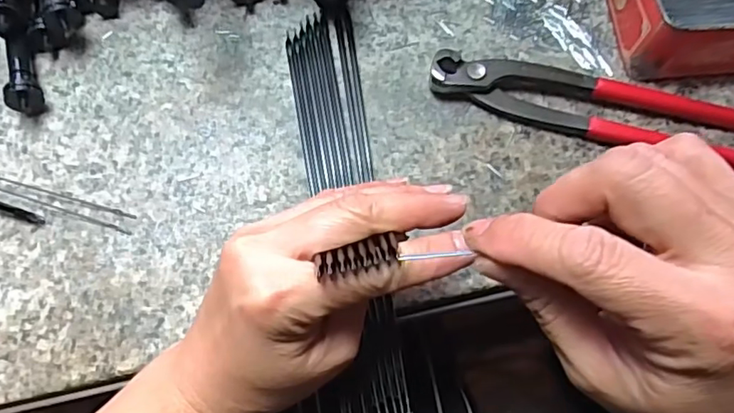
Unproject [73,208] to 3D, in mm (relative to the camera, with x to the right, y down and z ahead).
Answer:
(-162, 2, 312)

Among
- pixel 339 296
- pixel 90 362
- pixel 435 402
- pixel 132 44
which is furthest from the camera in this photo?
pixel 435 402

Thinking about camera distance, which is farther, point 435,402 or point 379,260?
point 435,402

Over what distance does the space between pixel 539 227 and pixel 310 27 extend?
23.0cm

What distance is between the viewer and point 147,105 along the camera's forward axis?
33.4cm

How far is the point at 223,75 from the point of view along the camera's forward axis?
13.45 inches

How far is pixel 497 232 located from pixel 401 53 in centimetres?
19.9

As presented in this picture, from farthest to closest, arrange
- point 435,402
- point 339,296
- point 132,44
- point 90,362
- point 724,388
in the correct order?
point 435,402
point 132,44
point 90,362
point 339,296
point 724,388

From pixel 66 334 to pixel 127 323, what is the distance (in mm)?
31

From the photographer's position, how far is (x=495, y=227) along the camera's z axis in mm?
180

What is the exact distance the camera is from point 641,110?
33.4 centimetres

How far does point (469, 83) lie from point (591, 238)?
0.180m

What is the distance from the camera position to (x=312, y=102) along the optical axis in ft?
1.089

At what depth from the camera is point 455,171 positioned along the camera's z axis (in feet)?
1.057

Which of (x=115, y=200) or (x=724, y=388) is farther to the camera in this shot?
(x=115, y=200)

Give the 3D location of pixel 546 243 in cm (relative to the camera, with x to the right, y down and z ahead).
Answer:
(5.2, 1.1, 16.6)

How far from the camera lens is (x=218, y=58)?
346 millimetres

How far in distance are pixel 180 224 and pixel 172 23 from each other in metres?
0.133

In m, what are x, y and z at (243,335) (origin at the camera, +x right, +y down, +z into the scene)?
(-0.044, 0.046, 0.201)

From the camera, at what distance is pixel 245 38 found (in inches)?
13.80

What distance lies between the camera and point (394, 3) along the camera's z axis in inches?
14.17

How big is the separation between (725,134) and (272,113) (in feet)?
0.860

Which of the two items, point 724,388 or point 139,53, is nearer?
point 724,388
